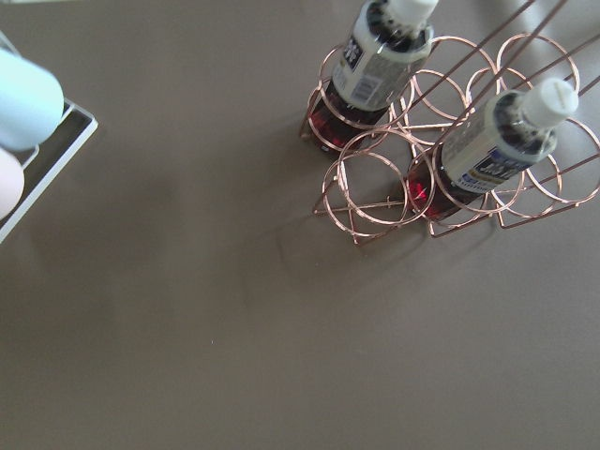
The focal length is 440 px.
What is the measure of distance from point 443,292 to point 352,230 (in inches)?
5.00

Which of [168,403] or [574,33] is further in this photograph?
[574,33]

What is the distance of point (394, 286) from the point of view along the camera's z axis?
1.593 ft

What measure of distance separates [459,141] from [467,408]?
28.4cm

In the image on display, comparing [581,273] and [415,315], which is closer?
[415,315]

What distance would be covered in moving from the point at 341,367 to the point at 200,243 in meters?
0.199

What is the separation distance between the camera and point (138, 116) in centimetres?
49.2

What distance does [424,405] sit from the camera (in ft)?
1.502

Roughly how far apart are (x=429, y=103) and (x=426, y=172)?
16.2 centimetres

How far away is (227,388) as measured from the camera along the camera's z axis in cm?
43.4

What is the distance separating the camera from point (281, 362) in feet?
1.471

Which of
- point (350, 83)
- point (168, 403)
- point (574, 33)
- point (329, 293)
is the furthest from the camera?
point (574, 33)

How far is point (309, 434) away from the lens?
1.425ft

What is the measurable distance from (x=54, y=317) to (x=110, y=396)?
95mm

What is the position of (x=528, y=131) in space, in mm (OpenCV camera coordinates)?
(169, -71, 323)

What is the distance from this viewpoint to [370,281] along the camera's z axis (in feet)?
1.585

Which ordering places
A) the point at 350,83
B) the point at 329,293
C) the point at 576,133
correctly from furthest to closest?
the point at 576,133 > the point at 329,293 > the point at 350,83

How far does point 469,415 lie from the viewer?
0.461m

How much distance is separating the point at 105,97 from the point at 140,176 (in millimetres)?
102

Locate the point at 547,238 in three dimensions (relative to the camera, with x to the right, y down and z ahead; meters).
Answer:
(0.297, 0.013, 0.525)

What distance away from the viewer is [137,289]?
446 millimetres

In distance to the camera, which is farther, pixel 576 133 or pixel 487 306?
pixel 576 133

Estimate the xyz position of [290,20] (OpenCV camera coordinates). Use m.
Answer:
(-0.013, -0.261, 0.549)
